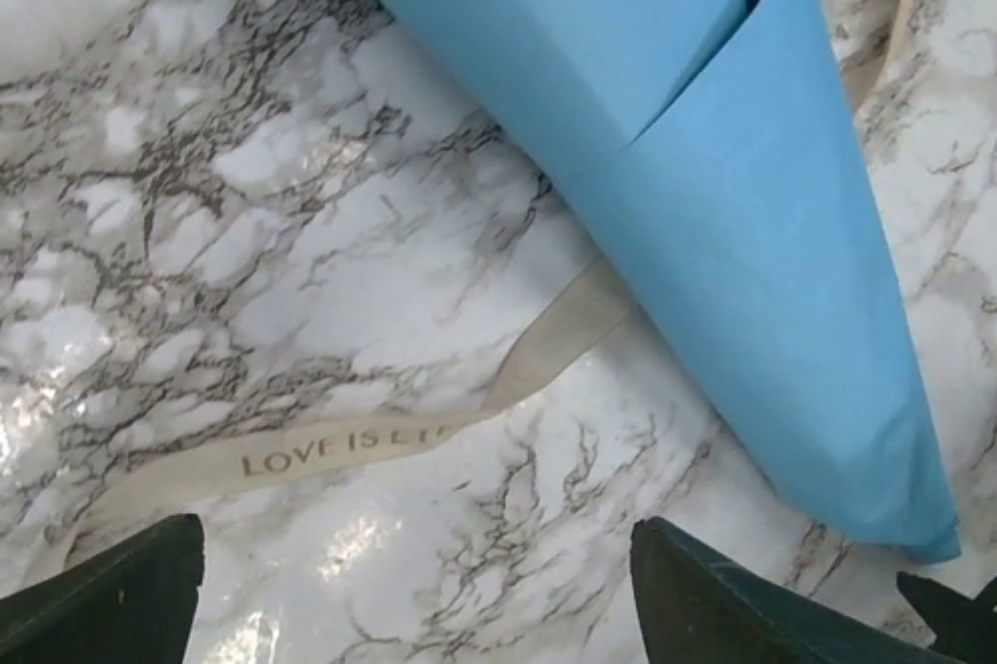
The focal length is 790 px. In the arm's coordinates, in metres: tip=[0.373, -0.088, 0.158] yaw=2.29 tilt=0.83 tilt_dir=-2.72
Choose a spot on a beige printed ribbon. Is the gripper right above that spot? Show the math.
Beige printed ribbon: at (229, 466)
Where the gripper would land: (312, 455)
Error right in the picture ≈ -0.028 m
Error up in the picture ≈ -0.003 m
Picture right, in the arm's axes = (cos(yaw), sin(yaw)) = (cos(2.29), sin(2.29)) = (-0.659, 0.752)
Picture up, in the arm's axes = (-sin(yaw), cos(yaw)) = (-0.752, -0.659)
Move = error right · picture right + error up · picture up = -0.028 · (-0.659, 0.752) + (-0.003) · (-0.752, -0.659) = (0.021, -0.019) m
New position = tip + move = (0.373, -0.088) + (0.021, -0.019) = (0.394, -0.107) m
Distance to move = √(0.021² + (-0.019)²) = 0.028 m
Lined up (within 0.02 m)? 0.028 ≥ 0.02, so no
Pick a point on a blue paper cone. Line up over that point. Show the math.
Blue paper cone: at (679, 105)
Where the gripper would land: (312, 455)
Error right in the picture ≈ 0.096 m
Error up in the picture ≈ 0.106 m
Picture right, in the arm's axes = (cos(yaw), sin(yaw)) = (cos(2.29), sin(2.29)) = (-0.659, 0.752)
Picture up, in the arm's axes = (-sin(yaw), cos(yaw)) = (-0.752, -0.659)
Move = error right · picture right + error up · picture up = 0.096 · (-0.659, 0.752) + 0.106 · (-0.752, -0.659) = (-0.143, 0.002) m
New position = tip + move = (0.373, -0.088) + (-0.143, 0.002) = (0.230, -0.086) m
Distance to move = √((-0.143)² + 0.002²) = 0.143 m
Lined up before moving (within 0.02 m)? 0.143 ≥ 0.02, so no
